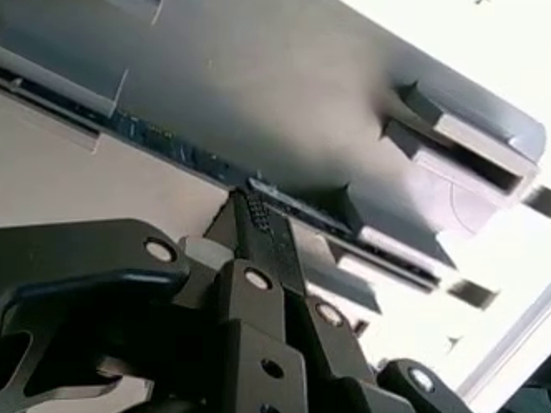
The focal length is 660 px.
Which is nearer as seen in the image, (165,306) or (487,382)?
(165,306)

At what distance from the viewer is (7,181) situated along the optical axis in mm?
193

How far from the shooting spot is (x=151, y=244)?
12.1cm

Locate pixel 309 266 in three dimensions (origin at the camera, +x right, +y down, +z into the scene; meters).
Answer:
(0.011, 0.020, 0.216)

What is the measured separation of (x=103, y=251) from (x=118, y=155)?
0.297 feet

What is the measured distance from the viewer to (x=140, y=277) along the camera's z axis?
4.22 inches

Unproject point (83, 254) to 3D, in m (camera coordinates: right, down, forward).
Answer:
(-0.031, 0.008, 0.105)

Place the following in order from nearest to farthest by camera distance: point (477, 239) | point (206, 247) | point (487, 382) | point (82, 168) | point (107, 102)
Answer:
point (206, 247), point (107, 102), point (82, 168), point (477, 239), point (487, 382)

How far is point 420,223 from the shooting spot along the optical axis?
0.22 m

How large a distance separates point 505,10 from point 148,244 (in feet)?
0.43

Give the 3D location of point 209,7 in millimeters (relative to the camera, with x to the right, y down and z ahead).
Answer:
(-18, -53, 181)

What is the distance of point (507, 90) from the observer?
20.8cm

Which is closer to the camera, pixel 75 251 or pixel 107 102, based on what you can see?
pixel 75 251

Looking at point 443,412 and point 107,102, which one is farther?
point 107,102

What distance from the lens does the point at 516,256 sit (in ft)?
0.78

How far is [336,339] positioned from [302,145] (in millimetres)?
89

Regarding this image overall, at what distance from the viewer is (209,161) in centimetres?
19.1

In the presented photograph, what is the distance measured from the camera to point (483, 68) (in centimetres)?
20.4

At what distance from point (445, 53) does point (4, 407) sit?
0.16 meters

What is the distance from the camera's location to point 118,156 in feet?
0.64

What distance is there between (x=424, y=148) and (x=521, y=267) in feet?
0.27

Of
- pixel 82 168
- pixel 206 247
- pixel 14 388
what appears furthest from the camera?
pixel 82 168

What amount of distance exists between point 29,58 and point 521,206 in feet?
0.53
